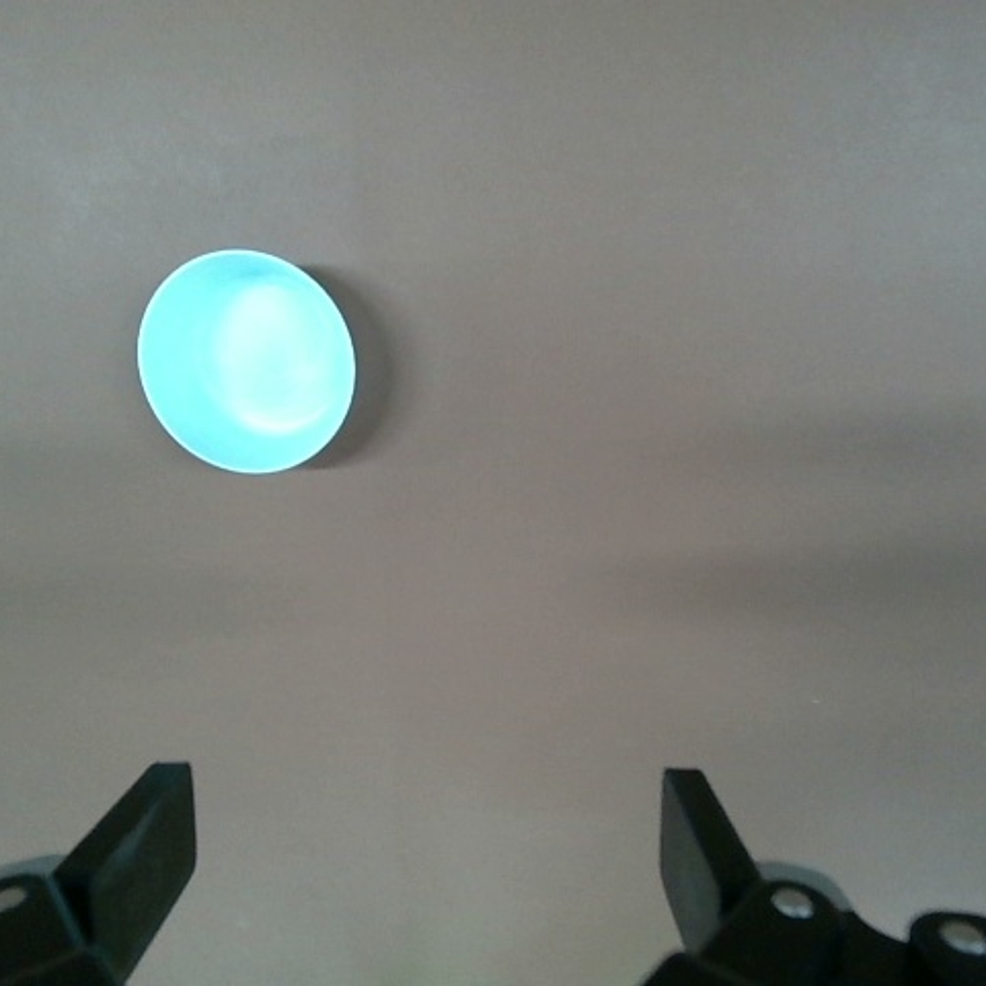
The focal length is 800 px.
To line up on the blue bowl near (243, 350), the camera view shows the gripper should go up.
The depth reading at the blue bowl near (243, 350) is 46.1 cm.
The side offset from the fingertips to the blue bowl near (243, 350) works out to 12.8 cm left.
